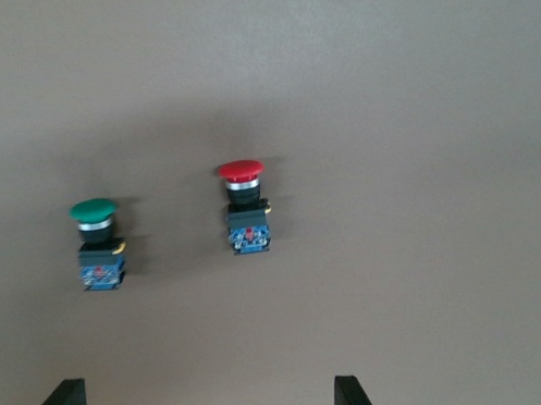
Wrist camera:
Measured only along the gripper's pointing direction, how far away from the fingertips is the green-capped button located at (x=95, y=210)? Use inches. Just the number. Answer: 8.4
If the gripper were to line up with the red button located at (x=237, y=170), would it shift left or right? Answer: right
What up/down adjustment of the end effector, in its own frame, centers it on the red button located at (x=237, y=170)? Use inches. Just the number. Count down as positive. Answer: -3.5
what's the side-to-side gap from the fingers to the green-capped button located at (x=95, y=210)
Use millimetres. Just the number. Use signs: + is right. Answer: -112
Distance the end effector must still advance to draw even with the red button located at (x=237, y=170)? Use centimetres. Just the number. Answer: 20.6
